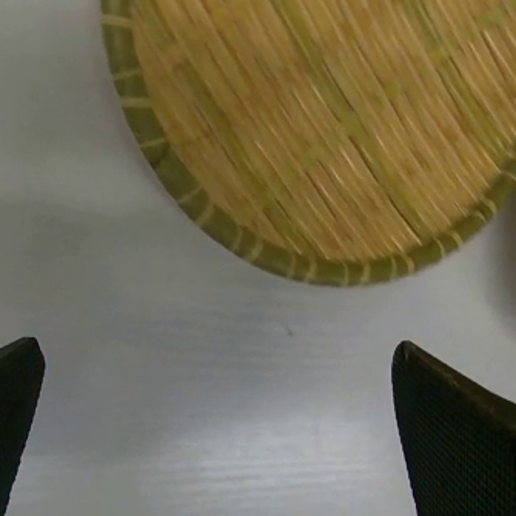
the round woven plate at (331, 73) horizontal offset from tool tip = right by 0.038 m
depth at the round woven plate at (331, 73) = 0.206 m
